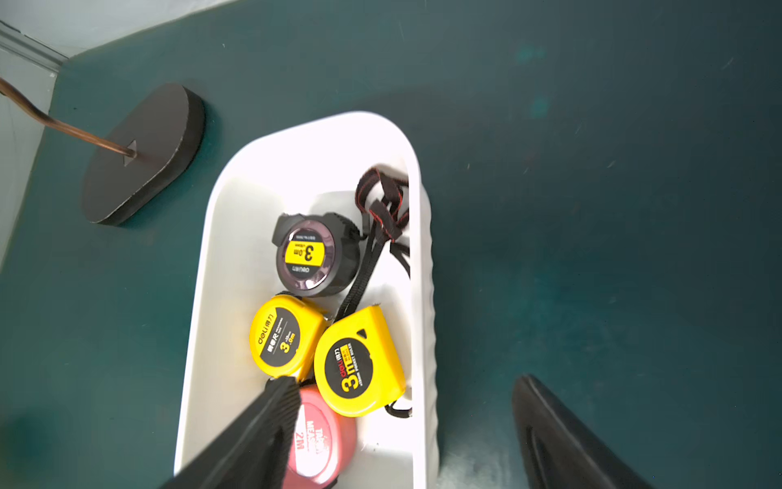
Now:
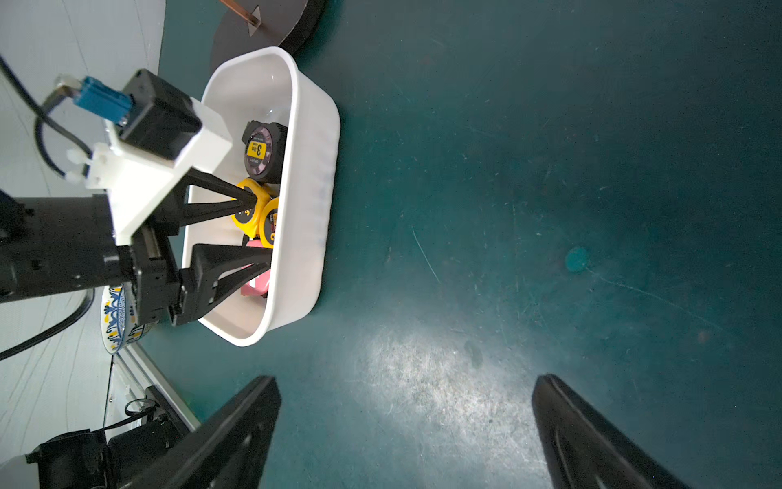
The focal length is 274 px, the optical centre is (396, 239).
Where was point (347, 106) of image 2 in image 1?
hidden
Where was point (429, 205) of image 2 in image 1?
hidden
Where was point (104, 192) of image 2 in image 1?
out of view
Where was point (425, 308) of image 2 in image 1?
hidden
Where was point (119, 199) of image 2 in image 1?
out of view
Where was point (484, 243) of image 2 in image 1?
hidden
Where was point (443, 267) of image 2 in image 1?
hidden
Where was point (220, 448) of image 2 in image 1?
on the gripper
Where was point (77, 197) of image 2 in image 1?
out of view
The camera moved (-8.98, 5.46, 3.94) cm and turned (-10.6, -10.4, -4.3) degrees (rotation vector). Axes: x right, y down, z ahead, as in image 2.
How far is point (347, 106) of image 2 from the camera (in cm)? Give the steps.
Same point in image 1: hidden, so can't triangulate
Depth by eye ≈ 28.3 cm
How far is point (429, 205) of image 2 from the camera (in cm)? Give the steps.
Same point in image 1: hidden, so can't triangulate
Depth by eye ≈ 22.9 cm
